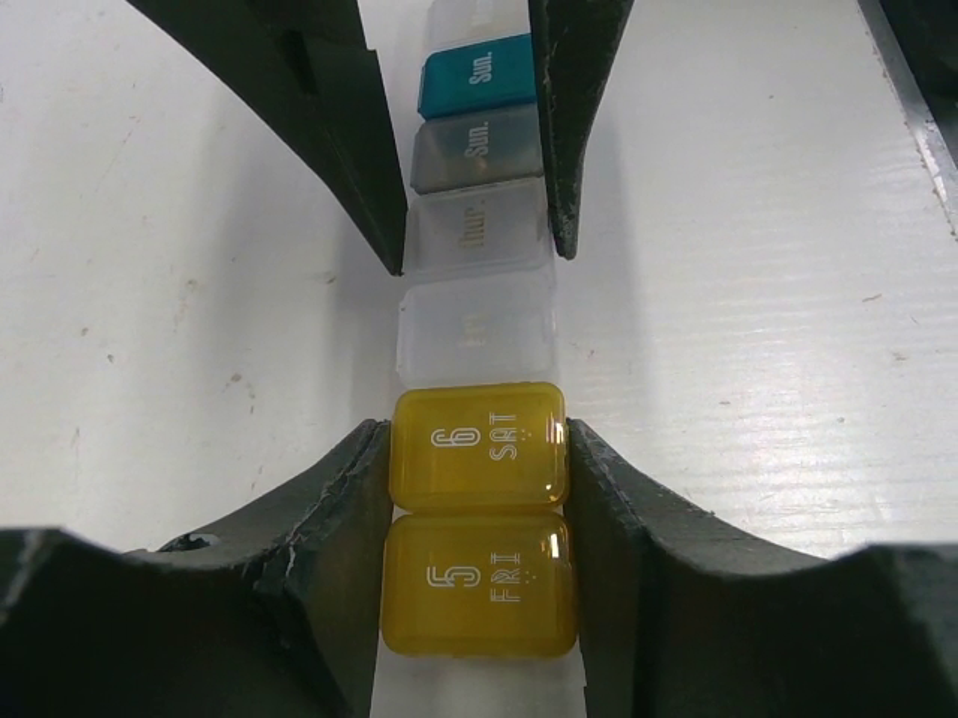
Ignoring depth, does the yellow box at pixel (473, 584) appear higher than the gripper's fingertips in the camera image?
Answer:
no
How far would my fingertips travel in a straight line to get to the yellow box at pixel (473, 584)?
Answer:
3.9 centimeters
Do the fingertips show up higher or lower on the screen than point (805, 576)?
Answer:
higher
